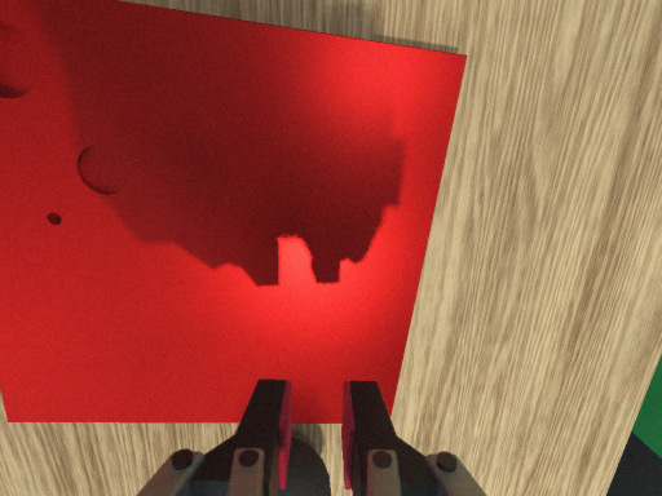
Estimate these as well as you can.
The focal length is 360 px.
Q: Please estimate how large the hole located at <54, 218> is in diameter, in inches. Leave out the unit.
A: 0.2
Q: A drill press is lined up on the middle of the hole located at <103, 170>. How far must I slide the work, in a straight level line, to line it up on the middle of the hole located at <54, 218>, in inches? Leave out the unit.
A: 1.3
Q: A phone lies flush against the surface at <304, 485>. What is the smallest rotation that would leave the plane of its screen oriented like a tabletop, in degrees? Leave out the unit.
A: 63
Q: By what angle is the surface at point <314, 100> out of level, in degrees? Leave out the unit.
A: 0
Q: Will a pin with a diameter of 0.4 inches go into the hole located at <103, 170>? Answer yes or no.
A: Yes.
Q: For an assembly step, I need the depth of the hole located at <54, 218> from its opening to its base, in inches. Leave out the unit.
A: 0.2
